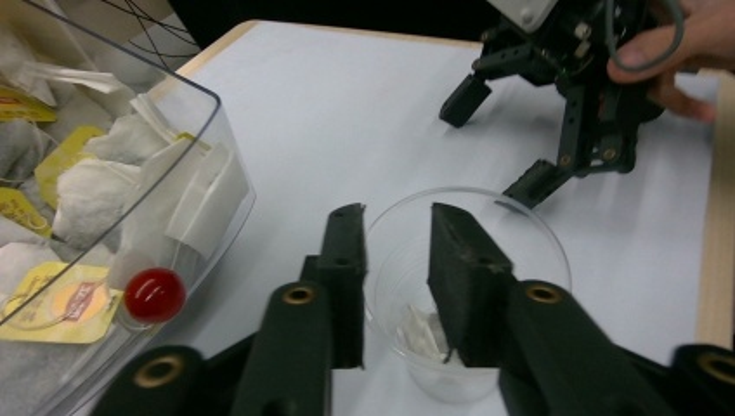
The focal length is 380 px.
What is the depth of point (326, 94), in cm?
37.7
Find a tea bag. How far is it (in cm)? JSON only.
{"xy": [97, 182], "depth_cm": 15.2}
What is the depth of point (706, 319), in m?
0.191
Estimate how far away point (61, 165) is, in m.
0.157
